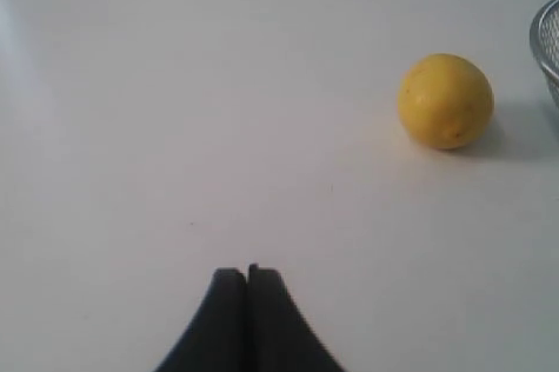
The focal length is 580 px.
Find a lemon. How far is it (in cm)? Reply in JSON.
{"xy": [445, 100], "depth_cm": 34.2}
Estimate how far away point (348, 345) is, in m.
0.27
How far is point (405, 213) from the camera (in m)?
0.33
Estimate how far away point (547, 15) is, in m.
0.37
